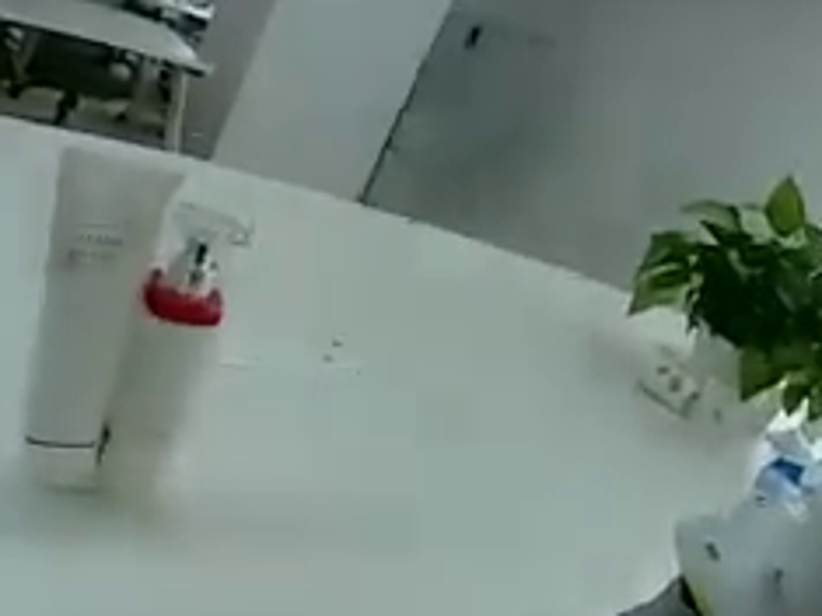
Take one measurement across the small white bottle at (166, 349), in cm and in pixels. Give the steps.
True size: about 4.4 cm
Endpoints: (131, 340), (216, 362)
Size in the image = sqrt((216 - 131)^2 + (362 - 340)^2) = 88 px
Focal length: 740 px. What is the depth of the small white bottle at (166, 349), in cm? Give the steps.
Depth = focal length * true size / size in the image = 740 * 4.4 / 88 = 37.0 cm
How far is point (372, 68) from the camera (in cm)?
270.2
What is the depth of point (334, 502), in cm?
48.0
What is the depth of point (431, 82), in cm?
355.6
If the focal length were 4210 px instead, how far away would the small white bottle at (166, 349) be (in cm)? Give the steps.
Depth = focal length * true size / size in the image = 4210 * 4.4 / 88 = 210.5 cm
